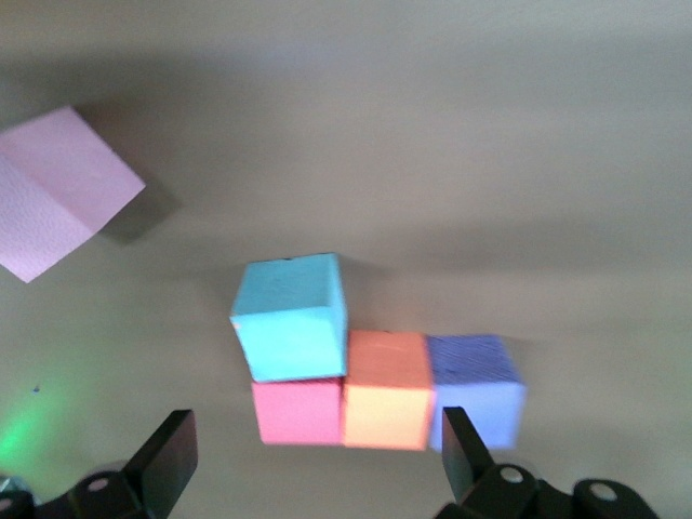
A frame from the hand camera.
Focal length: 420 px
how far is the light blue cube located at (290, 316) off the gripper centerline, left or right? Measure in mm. 23 to the left
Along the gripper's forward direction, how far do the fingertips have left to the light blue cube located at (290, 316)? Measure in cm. 8.7
